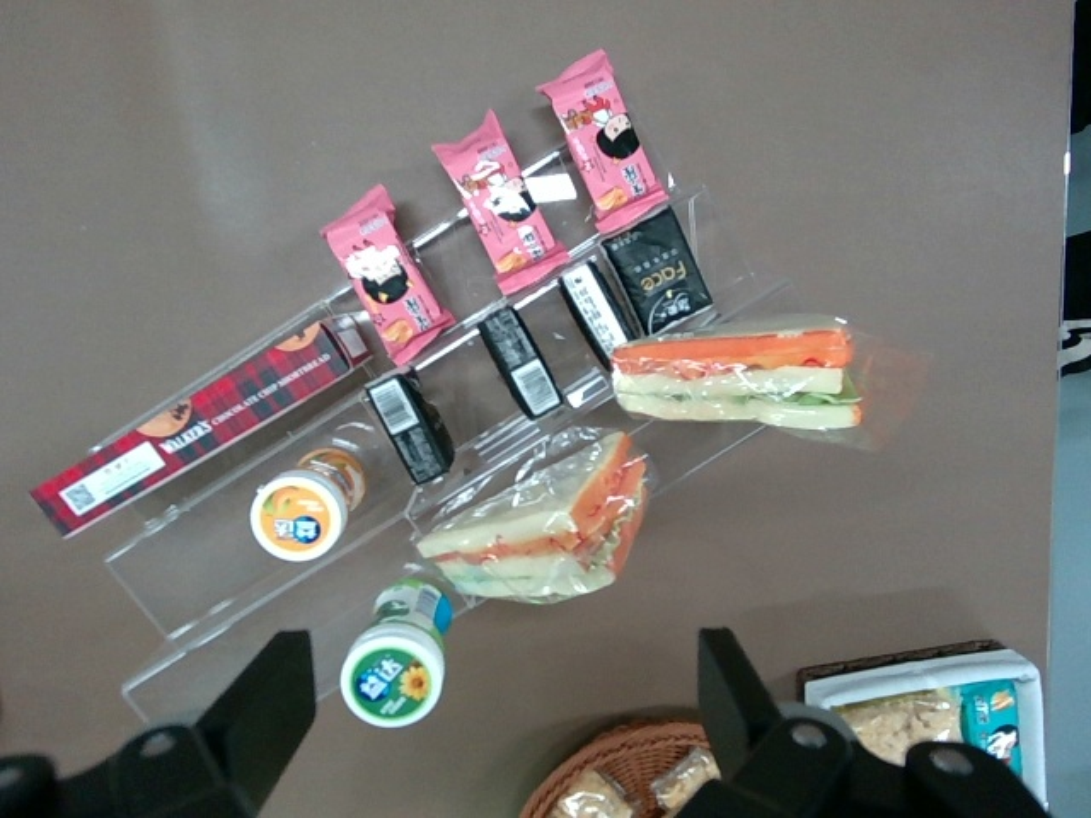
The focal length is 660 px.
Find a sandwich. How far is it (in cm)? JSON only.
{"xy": [774, 370], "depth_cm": 34.0}
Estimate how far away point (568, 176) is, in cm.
53.5
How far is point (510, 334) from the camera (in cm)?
41.4
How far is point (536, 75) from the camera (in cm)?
52.7
